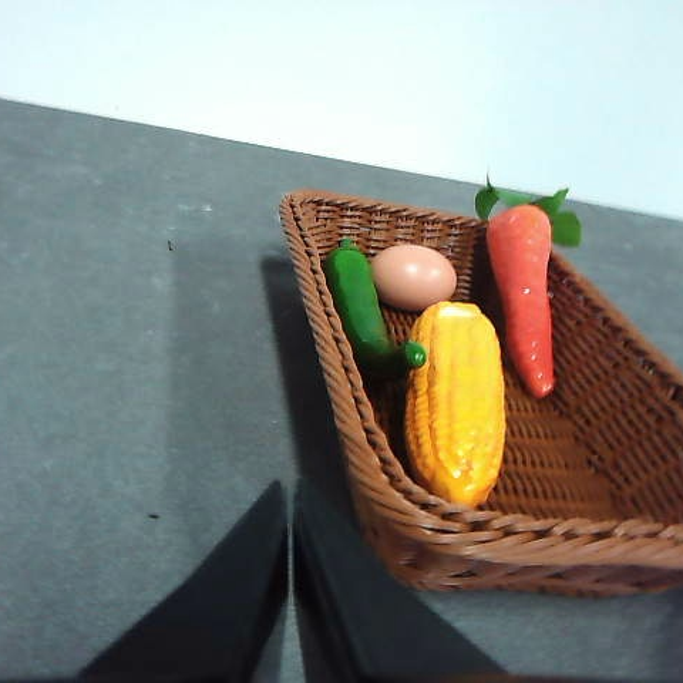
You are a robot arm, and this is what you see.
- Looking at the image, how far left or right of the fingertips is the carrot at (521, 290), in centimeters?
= 14.6 to the right
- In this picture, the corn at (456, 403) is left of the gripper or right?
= right
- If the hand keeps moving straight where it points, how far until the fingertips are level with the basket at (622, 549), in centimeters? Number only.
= 7.7
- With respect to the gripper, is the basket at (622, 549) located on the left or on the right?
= right
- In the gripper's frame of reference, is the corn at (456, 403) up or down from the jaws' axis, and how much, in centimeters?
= 5.4 down
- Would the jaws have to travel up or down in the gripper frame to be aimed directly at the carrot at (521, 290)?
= down
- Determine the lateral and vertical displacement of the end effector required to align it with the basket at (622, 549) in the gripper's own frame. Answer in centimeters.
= 11.1 to the right and 7.2 down
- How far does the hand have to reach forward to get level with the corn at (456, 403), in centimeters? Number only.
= 15.2
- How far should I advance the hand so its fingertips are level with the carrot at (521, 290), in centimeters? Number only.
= 29.2
